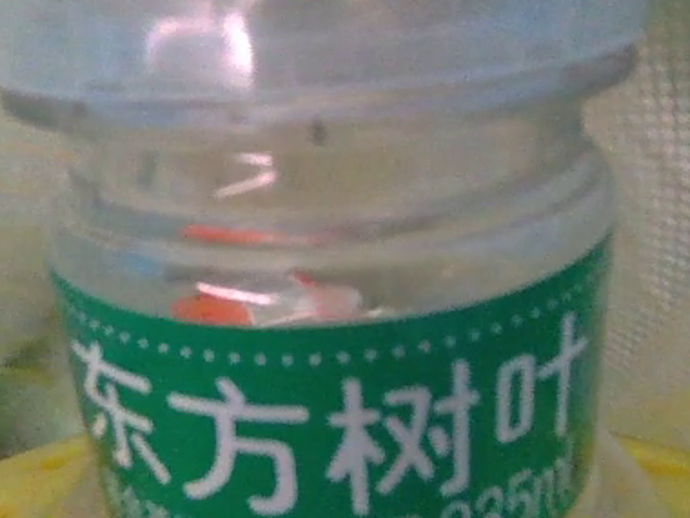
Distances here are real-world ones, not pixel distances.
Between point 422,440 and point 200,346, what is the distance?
0.02 metres

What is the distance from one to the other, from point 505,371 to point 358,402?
1.3 centimetres

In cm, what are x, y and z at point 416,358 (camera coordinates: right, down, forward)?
(0.6, 0.8, 5.7)

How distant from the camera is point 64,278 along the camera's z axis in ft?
0.21

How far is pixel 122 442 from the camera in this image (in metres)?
0.06

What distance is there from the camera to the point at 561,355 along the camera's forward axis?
0.210ft

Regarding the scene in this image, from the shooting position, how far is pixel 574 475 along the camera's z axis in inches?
2.81

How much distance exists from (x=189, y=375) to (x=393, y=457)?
1.8 cm

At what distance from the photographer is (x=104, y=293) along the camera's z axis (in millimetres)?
61

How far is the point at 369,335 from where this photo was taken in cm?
5.6

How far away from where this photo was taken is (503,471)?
6.4cm

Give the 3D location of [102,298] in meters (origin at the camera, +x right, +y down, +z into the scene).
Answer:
(-0.021, 0.003, 0.061)

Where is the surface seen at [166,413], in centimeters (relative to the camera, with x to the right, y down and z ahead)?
(-1.5, 1.3, 6.1)

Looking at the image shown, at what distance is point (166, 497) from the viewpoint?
2.49 inches

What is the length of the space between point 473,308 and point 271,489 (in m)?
0.02

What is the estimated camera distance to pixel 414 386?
0.06 meters
